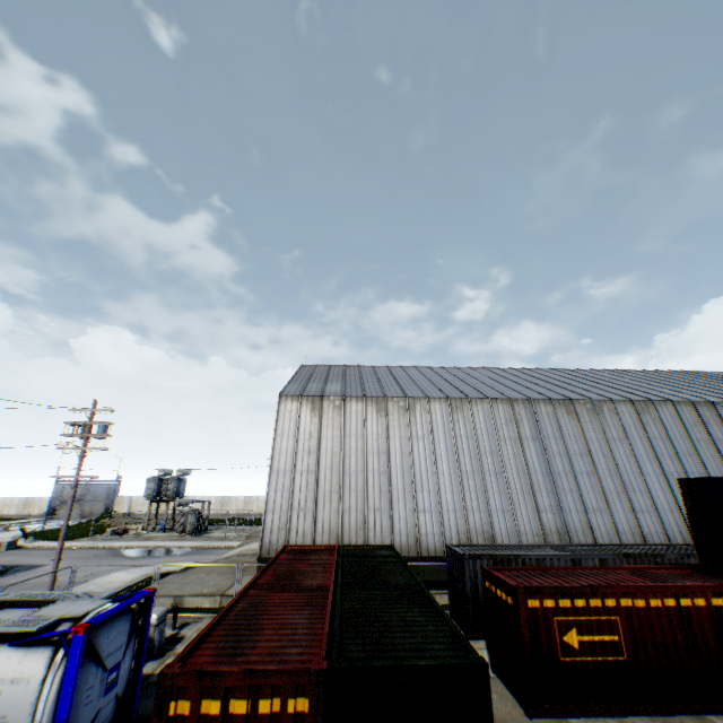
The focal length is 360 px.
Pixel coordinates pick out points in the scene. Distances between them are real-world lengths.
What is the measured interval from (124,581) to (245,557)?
768cm

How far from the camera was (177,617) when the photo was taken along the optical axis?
16.4 meters

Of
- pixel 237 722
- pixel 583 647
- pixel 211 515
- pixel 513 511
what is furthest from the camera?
pixel 211 515

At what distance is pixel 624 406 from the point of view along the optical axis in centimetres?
2520

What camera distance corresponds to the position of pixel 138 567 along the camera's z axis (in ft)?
85.3

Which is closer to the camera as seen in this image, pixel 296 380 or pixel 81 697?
pixel 81 697

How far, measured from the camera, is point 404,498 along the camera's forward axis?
69.9 feet

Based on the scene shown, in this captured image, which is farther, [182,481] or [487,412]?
[182,481]

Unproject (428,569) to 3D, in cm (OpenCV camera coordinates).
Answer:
(363, 1127, 1955)

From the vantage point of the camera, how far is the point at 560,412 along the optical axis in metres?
24.7

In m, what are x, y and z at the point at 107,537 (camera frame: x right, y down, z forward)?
(-28.44, 19.70, 40.53)

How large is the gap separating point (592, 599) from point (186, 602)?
17.8 metres

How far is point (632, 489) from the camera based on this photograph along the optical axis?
22.2 metres

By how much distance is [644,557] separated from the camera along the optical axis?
1541cm

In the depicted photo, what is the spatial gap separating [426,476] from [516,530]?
18.9 feet

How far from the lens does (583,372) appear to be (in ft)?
120

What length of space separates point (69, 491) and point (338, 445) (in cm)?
6616

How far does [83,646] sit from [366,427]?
57.1 feet

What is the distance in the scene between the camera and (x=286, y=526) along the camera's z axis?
66.4 ft

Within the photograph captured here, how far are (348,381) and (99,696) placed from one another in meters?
22.9

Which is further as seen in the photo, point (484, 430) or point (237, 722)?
point (484, 430)

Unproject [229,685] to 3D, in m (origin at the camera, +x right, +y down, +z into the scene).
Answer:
(-2.05, 5.05, 5.64)

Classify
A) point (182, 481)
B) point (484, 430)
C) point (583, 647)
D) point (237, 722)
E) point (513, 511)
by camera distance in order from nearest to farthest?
point (237, 722) < point (583, 647) < point (513, 511) < point (484, 430) < point (182, 481)
